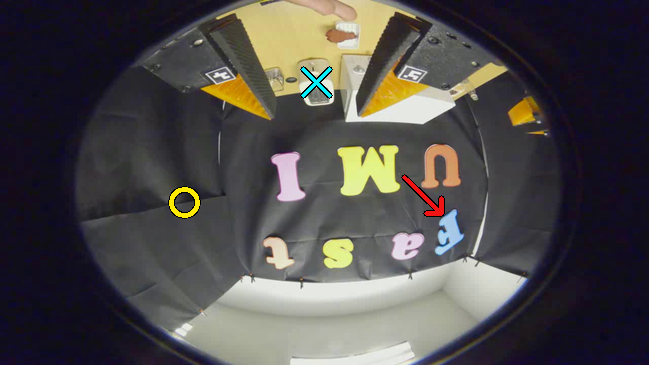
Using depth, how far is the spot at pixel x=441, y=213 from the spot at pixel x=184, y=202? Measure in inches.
58.3 inches
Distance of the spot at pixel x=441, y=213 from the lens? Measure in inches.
32.4 inches
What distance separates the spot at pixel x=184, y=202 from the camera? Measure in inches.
22.3 inches
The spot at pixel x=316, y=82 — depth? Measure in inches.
18.8 inches
